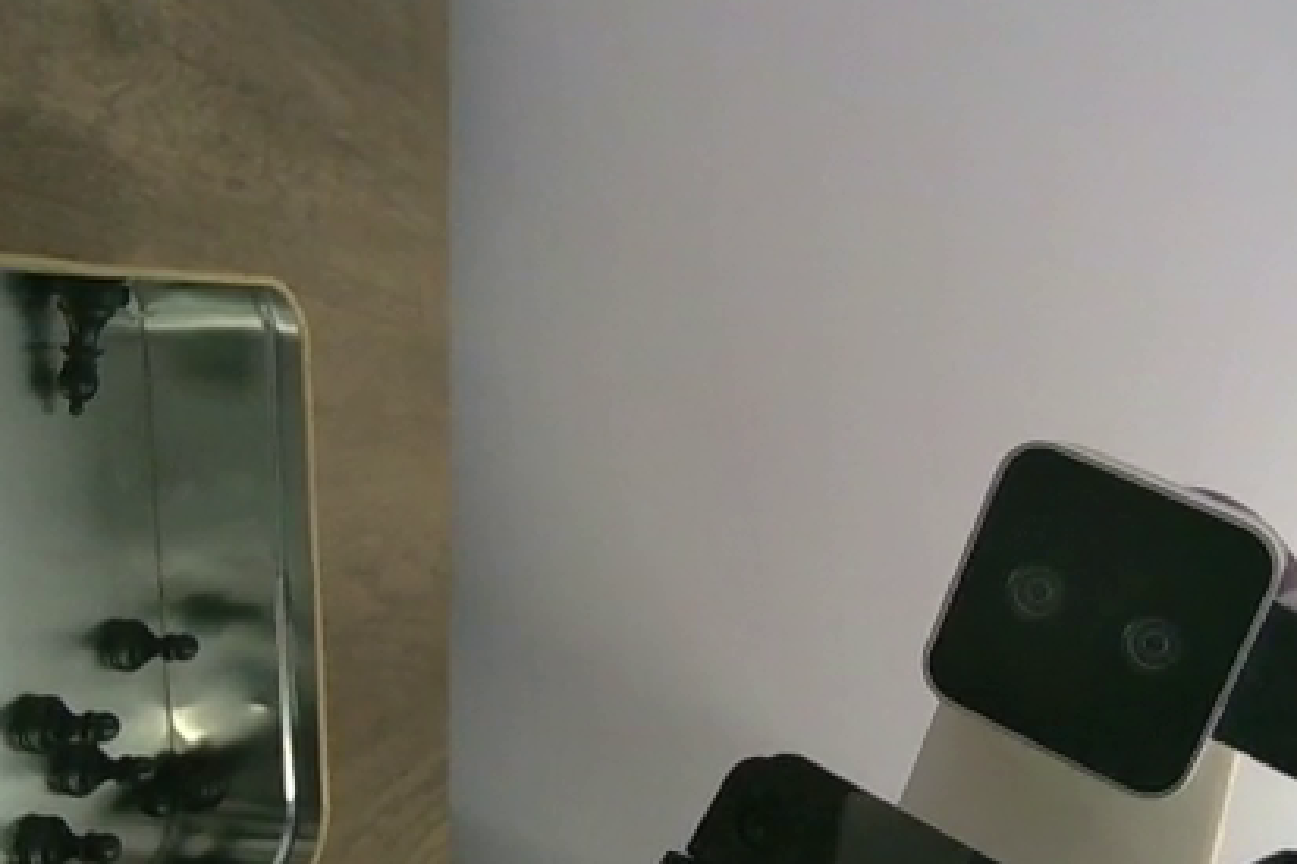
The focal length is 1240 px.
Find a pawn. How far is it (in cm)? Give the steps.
Location: (127, 642)
Edges: (98, 645), (199, 645)
Size in pixels = 199 - 98 = 101 px
True size ≈ 2.8 cm
Depth = focal length · true size / size in pixels = 1240 · 2.8 / 101 = 34.4 cm
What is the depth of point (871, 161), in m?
0.65
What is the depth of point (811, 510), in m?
0.67
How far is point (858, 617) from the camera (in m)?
0.68
